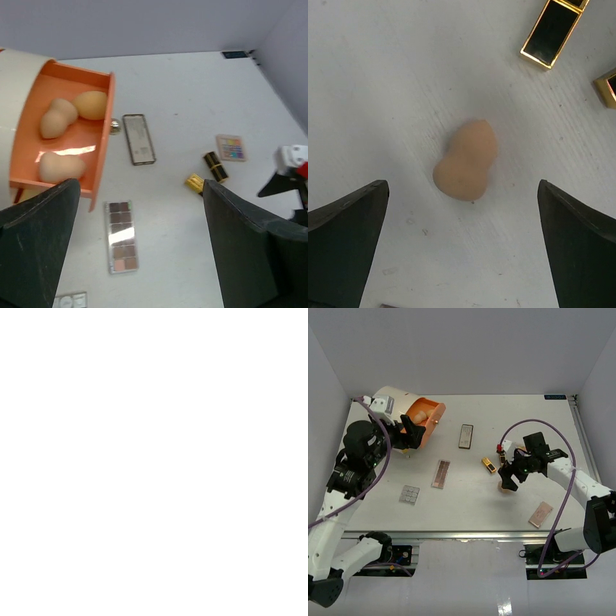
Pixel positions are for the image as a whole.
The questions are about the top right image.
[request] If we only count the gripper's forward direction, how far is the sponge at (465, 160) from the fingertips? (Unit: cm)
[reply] 3.3
